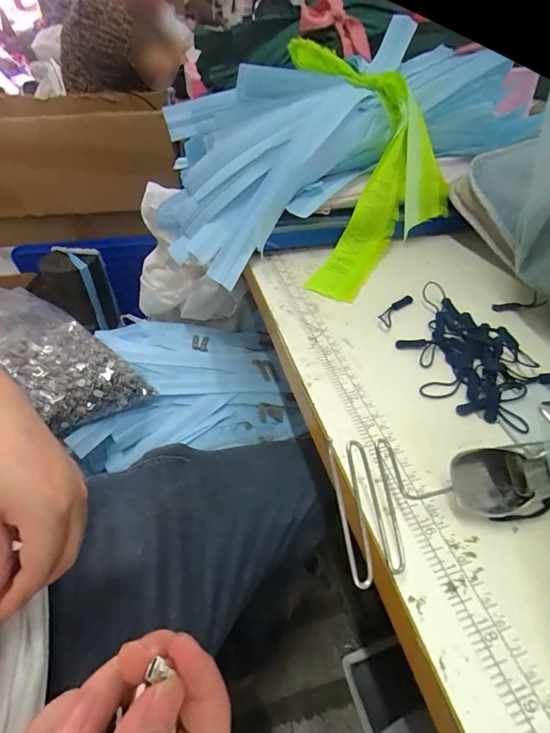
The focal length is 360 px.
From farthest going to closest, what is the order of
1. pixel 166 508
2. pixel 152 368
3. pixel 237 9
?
pixel 237 9 → pixel 152 368 → pixel 166 508

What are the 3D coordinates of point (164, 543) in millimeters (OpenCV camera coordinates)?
(-111, 179, 368)

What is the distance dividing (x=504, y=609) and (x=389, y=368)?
0.17 meters

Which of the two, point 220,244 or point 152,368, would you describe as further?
point 152,368

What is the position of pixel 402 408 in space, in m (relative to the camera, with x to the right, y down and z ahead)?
(0.095, 0.032, 0.273)

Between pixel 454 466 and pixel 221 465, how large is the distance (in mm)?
305

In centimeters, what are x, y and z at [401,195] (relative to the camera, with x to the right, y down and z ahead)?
(14.5, -19.7, 42.0)

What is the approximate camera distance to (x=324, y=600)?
31.26 inches

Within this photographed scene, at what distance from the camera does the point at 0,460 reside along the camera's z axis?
24.2 centimetres

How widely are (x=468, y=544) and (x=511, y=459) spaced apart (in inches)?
2.22

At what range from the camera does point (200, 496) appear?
1.354 ft

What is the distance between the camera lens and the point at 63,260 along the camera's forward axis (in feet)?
2.78

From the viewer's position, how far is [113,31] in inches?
40.57

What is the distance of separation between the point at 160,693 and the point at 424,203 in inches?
19.00

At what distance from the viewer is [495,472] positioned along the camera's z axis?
0.22 metres

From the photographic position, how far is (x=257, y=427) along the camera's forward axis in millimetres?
604

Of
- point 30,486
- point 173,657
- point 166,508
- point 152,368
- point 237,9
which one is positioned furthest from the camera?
point 237,9

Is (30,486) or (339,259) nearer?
(30,486)

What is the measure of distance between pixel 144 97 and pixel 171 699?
131.6cm

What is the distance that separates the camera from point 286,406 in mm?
602

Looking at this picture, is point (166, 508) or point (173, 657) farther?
point (166, 508)

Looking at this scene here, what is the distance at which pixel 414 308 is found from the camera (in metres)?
0.36

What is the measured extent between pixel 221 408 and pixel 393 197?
14.94 inches
